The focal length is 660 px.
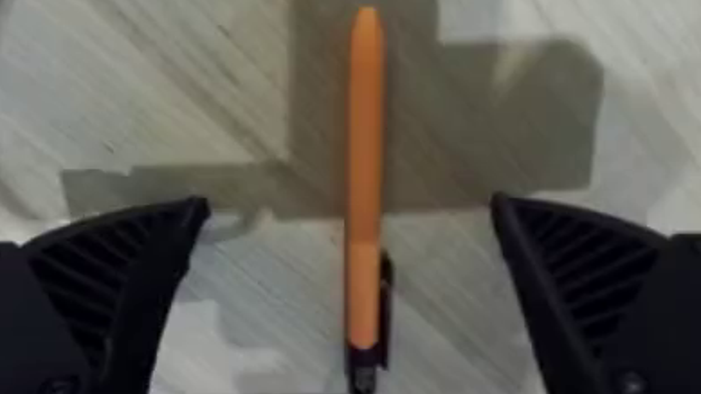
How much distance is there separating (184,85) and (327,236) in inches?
2.62

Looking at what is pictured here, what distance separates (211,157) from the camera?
19.8 cm

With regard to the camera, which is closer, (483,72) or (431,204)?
(483,72)

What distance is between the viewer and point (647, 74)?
0.195 m

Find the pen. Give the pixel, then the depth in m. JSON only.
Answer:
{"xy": [366, 180], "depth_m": 0.198}

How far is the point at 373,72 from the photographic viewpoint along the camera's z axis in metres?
0.182

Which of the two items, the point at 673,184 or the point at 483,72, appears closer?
the point at 483,72

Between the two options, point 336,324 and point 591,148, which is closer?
point 591,148

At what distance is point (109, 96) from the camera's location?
18.7cm

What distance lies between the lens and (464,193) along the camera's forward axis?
0.211m

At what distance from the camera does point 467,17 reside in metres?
0.183

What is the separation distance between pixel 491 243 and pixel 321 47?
8.8 centimetres

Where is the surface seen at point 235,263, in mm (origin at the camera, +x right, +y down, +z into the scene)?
(-38, 22, 218)

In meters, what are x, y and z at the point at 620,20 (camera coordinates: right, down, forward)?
(0.077, -0.050, 0.186)

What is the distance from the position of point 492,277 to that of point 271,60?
0.349 ft

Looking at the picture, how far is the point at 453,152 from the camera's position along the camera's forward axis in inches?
8.00

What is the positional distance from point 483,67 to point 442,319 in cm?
9.2

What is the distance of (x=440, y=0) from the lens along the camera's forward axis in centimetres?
18.0
